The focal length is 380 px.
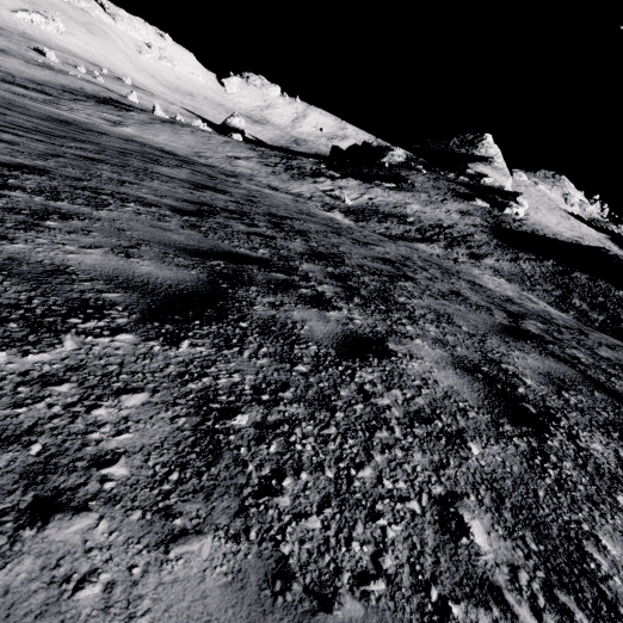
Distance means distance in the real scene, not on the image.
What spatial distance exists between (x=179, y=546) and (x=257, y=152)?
36927 millimetres

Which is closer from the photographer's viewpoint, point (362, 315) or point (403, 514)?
point (403, 514)

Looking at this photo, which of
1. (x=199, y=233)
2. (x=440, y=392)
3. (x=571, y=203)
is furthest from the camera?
(x=571, y=203)

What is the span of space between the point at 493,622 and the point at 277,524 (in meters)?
0.58

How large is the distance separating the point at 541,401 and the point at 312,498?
2342 millimetres

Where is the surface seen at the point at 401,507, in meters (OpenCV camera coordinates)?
(0.29, 0.63, 1.19)

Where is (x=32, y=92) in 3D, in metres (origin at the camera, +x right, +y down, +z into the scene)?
(-18.72, -14.66, 26.59)

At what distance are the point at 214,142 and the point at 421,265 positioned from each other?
2751cm

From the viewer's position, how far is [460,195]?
47454 mm

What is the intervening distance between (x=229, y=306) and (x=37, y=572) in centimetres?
188

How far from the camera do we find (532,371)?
11.6ft

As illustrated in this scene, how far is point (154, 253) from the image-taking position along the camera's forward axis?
3.09 metres

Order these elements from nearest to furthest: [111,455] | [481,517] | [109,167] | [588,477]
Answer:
[111,455] < [481,517] < [588,477] < [109,167]

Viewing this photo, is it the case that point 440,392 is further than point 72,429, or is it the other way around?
point 440,392

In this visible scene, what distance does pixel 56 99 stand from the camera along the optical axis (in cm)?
2747

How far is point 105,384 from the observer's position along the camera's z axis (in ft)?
4.24

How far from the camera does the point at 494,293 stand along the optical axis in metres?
11.6

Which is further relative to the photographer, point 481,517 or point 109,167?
point 109,167

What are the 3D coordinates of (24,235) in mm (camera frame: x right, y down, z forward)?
(-1809, -473, 2448)

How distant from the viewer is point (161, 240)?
360cm

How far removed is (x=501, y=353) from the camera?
3816 mm

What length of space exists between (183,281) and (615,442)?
307 centimetres

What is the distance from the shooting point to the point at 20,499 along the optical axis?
2.68ft
